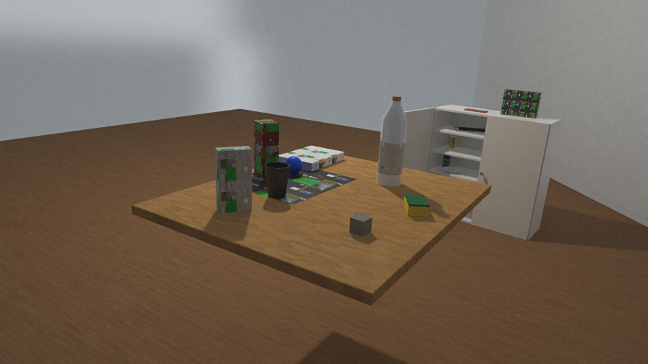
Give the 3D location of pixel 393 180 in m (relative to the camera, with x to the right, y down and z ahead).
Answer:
(0.246, -0.004, 1.612)

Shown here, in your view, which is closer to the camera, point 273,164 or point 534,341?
point 273,164

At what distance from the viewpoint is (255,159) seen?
65.58 inches

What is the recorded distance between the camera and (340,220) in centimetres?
128.7

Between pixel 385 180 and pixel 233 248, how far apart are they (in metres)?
0.682

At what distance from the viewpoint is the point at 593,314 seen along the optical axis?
218.5cm

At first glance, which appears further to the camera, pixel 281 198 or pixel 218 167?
pixel 281 198

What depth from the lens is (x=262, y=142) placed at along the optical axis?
1.596 metres

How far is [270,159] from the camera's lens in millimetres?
1629

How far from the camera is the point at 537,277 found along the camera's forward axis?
2.511 meters

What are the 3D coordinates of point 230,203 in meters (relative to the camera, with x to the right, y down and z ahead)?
(-0.265, 0.060, 1.294)

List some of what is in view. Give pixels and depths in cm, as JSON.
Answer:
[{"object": "sponge", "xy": [416, 205], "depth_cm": 133.4}, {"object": "block", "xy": [360, 224], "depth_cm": 118.3}, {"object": "box", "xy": [233, 179], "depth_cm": 127.8}, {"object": "book", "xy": [314, 157], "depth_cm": 182.8}]

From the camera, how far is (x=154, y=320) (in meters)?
1.970

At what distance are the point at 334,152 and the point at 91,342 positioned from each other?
1237mm

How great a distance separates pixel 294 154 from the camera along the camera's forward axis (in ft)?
6.092

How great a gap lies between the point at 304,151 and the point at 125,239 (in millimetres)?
1435

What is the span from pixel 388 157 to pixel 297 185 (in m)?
0.329

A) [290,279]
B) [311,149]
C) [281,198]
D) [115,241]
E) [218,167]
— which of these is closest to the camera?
[218,167]
